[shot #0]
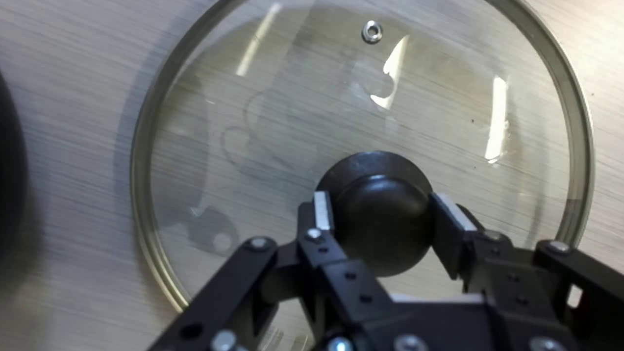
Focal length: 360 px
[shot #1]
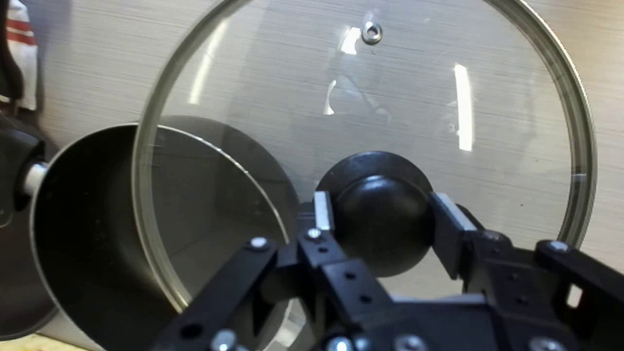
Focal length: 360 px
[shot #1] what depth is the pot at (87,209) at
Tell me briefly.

I'd estimate 38.0cm.

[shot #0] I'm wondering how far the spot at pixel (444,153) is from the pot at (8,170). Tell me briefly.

I get 23.8cm.

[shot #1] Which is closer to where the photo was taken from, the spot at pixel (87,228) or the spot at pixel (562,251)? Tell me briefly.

The nearer one is the spot at pixel (562,251).

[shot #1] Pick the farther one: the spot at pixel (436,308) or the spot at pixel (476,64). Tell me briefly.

My answer is the spot at pixel (476,64).

